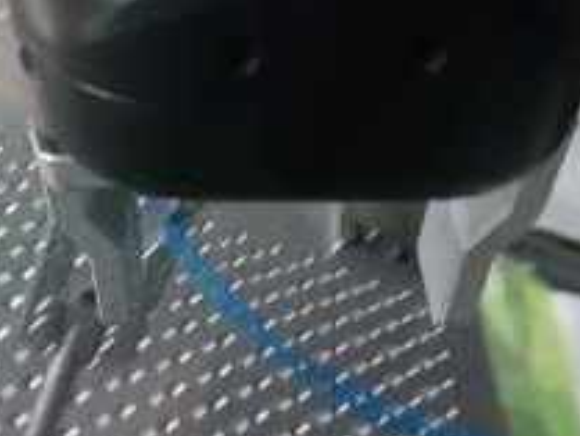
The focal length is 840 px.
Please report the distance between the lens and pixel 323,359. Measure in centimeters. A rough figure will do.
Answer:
Pixel 323,359 sits about 42cm away.
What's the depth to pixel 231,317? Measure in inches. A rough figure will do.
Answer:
16in, roughly.
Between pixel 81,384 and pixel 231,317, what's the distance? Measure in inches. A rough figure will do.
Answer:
approx 4in
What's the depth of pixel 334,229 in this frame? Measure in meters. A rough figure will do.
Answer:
Estimated at 0.51m.
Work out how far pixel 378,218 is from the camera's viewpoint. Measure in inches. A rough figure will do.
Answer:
I'd estimate 21in.
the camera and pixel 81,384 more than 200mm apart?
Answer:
Yep
